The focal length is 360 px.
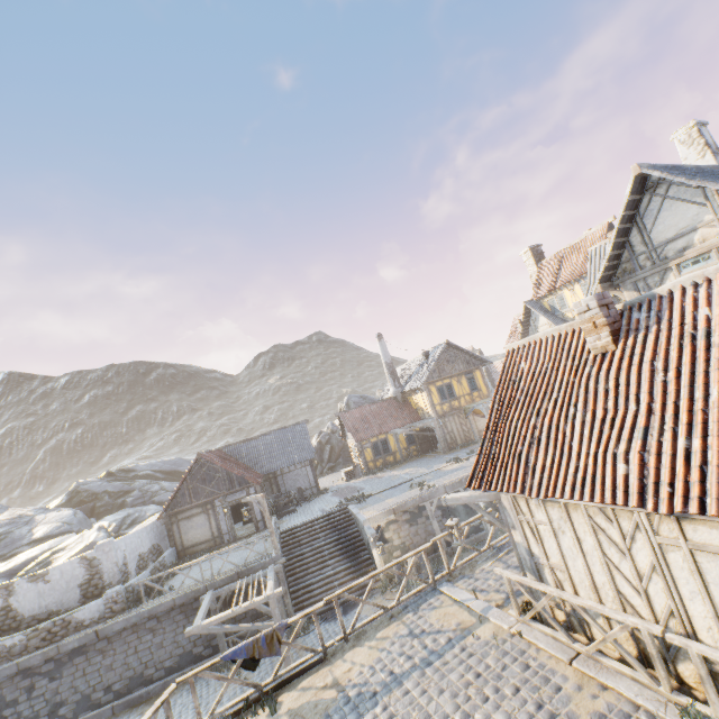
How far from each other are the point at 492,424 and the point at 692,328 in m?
4.48

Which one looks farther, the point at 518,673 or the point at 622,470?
the point at 518,673

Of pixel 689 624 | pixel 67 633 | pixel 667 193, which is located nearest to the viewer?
pixel 689 624

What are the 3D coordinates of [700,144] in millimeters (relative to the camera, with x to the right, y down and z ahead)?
(13397, -8453, 14125)

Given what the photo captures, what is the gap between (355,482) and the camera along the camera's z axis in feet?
96.4

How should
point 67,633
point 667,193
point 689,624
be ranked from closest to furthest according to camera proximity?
point 689,624 < point 667,193 < point 67,633

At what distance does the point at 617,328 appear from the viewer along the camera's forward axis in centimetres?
738

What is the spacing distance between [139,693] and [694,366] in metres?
22.2

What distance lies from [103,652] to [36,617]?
372 cm

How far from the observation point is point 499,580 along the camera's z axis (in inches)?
388

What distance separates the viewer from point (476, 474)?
879 centimetres

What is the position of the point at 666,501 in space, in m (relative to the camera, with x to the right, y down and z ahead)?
(4.33, 2.00, 5.07)

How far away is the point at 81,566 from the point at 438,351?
26608 mm

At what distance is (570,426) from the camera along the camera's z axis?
7.14 metres

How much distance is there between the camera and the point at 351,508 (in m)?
22.0

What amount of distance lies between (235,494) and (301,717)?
17517mm

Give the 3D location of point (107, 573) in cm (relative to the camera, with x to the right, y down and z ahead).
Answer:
(-1199, 1018, 1709)

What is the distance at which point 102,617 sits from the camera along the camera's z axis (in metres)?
16.0

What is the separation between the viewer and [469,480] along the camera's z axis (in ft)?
29.1

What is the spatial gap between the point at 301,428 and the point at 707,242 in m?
27.5

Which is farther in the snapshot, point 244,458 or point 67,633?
point 244,458

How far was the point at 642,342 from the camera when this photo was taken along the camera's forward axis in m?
6.77

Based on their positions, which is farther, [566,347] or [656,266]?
[656,266]
